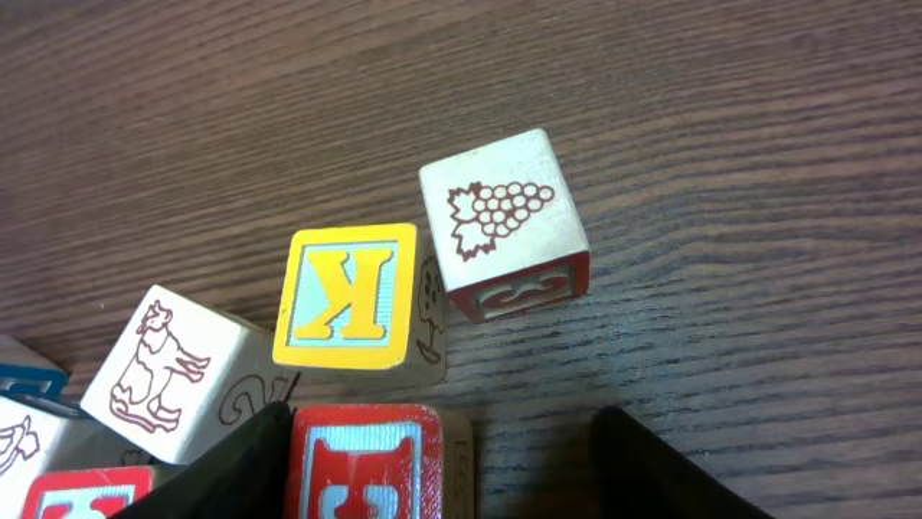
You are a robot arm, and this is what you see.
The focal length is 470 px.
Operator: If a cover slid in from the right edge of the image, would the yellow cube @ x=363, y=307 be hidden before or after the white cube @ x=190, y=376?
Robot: before
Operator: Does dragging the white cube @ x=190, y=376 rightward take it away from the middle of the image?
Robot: no
